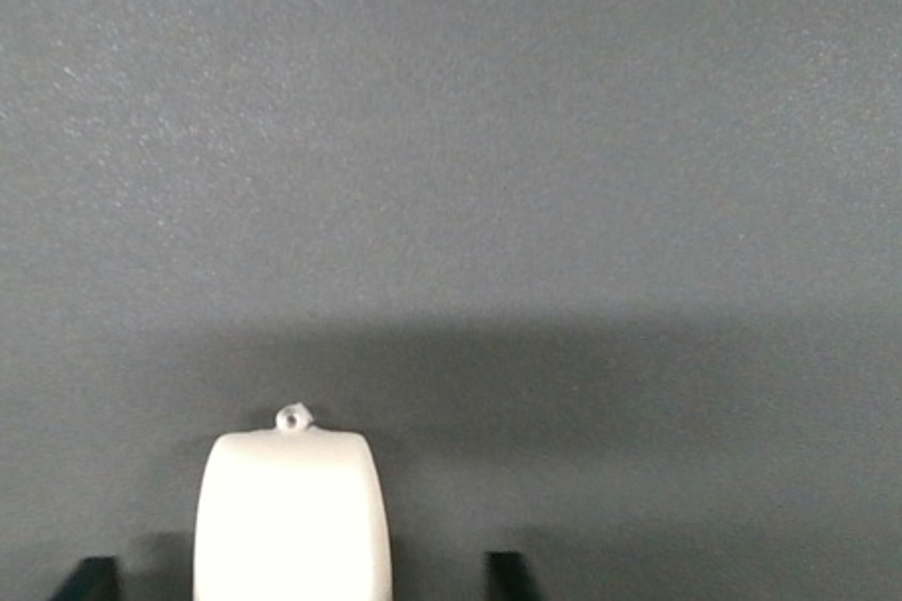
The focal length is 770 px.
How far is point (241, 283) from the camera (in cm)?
16.4
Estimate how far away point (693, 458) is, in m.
0.169
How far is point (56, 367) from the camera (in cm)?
16.5
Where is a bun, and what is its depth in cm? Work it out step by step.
Pixel: (293, 584)
Edge pixels: (194, 576), (391, 576)
Span in the image = 391 − 194 = 197 px
Actual span ≈ 3.5 cm
Distance = focal length × actual span ÷ span in the image = 770 × 3.5 ÷ 197 = 13.7 cm
